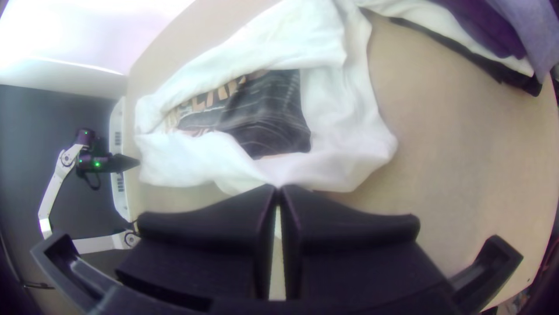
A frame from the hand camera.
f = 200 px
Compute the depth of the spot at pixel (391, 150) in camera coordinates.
About 7.6 in
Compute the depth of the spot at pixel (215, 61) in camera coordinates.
About 12.0 in
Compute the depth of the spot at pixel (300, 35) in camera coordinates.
About 8.6 in
